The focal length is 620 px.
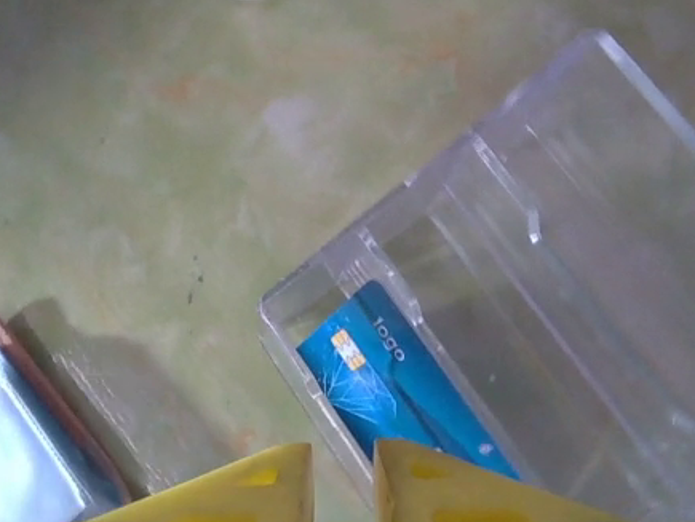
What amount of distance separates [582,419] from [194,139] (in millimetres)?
153

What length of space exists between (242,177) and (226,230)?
19 millimetres

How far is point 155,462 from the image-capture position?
0.208m

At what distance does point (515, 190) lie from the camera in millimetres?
191

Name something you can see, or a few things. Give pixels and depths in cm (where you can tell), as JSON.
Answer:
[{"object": "blue credit card", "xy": [393, 383], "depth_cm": 16.0}, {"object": "clear plastic tray", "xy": [615, 243]}]

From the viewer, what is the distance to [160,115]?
0.216 m

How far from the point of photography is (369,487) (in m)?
0.194

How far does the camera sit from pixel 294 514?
0.070m

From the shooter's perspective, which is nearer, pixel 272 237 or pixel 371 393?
pixel 371 393

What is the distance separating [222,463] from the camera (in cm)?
20.4

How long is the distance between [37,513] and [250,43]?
16.9 cm

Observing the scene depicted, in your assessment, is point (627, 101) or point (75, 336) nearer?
point (627, 101)

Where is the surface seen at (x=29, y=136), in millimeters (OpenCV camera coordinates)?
(-118, -46, 225)

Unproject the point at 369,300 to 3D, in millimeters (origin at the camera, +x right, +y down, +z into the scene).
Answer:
(6, 10, 159)

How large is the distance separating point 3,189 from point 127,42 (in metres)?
0.071

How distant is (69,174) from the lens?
221 millimetres

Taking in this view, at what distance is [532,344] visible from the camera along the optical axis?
0.616ft

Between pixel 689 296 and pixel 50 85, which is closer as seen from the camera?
pixel 689 296
